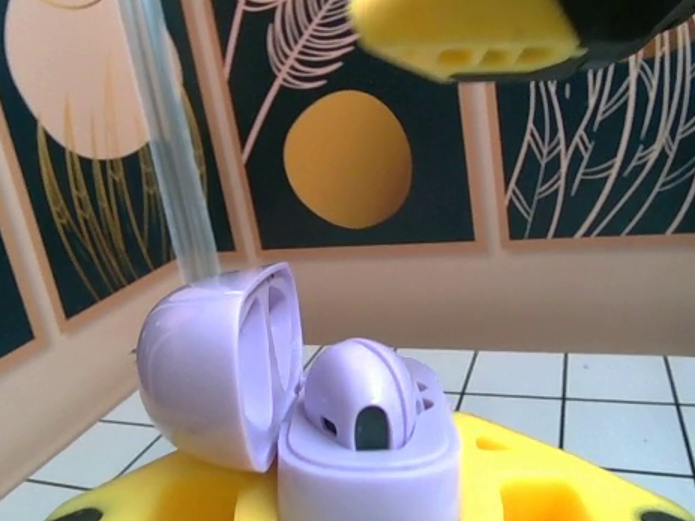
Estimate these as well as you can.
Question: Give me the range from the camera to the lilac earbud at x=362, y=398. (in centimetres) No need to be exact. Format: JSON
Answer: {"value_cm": 6}

